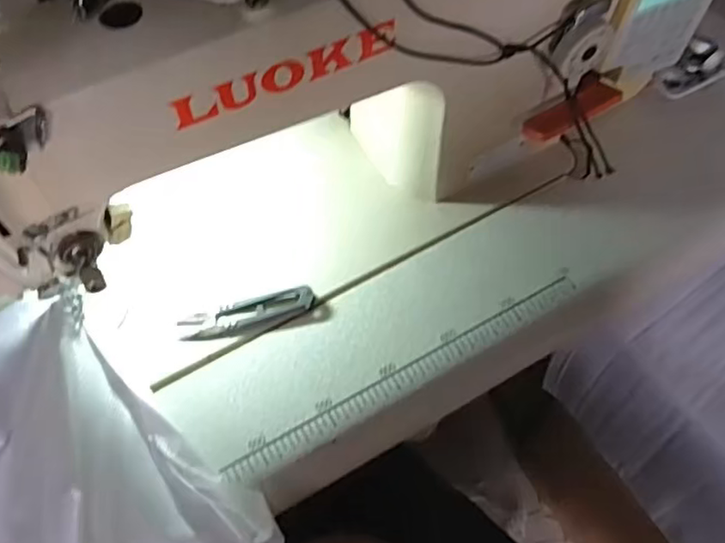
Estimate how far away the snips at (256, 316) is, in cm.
45.5
